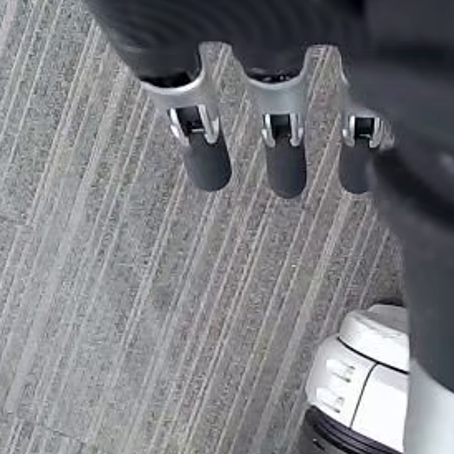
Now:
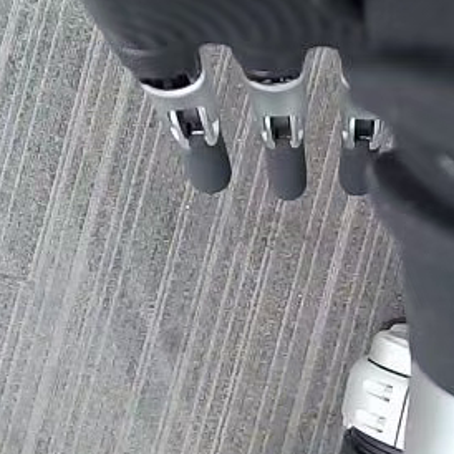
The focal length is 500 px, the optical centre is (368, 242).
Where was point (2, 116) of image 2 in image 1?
[11, 56]
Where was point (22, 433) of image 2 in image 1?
[10, 374]
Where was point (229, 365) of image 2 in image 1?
[217, 328]
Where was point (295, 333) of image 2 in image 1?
[285, 304]
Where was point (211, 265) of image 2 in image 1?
[207, 227]
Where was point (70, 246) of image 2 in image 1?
[69, 194]
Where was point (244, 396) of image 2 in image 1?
[229, 361]
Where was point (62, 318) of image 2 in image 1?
[56, 266]
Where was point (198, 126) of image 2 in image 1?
on the gripper
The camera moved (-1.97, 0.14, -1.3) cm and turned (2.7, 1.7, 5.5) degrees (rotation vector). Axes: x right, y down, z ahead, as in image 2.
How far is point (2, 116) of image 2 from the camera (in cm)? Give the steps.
Match in image 1: (11, 56)
Lens distortion: small
With the camera's turn undone = (11, 56) rotated by (-2.7, -1.7, -5.5) degrees = (-22, 114)
Shift in x = -22 − 2 = -24 px
Pixels from centre = -22 − 368 = -390 px
Depth = (focal length × move right − pixels from centre × move ahead) ÷ shift = (500 × (-1.97) − (-390) × (-1.3)) ÷ (-24) = (-985 − 507) ÷ (-24) = -1492 ÷ (-24) = 62.2 cm
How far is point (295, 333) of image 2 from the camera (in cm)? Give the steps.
Match in image 1: (285, 304)
Lens distortion: small
With the camera's turn undone = (285, 304) rotated by (-2.7, -1.7, -5.5) degrees = (277, 337)
Shift in x = 277 − 295 = -18 px
Pixels from centre = 277 − 368 = -91 px
Depth = (focal length × move right − pixels from centre × move ahead) ÷ shift = (500 × (-1.97) − (-91) × (-1.3)) ÷ (-18) = (-985 − 118.3) ÷ (-18) = -1103.3 ÷ (-18) = 61.3 cm
